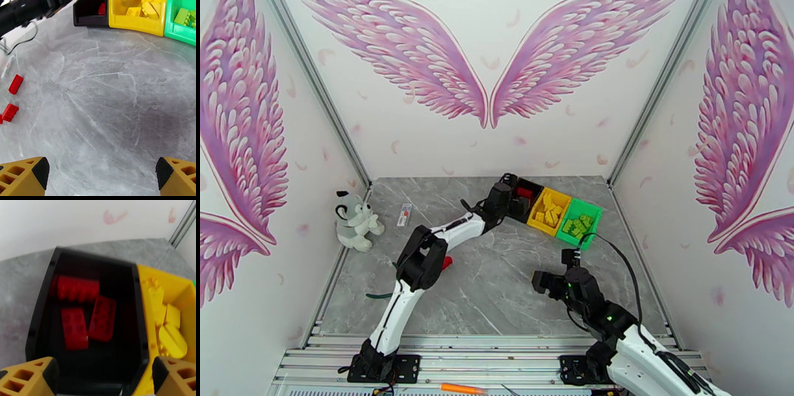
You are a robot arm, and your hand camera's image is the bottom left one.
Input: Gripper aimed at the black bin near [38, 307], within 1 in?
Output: No
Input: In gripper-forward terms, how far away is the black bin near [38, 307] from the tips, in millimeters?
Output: The approach-axis offset between the TCP and the black bin near [38, 307] is 56 mm.
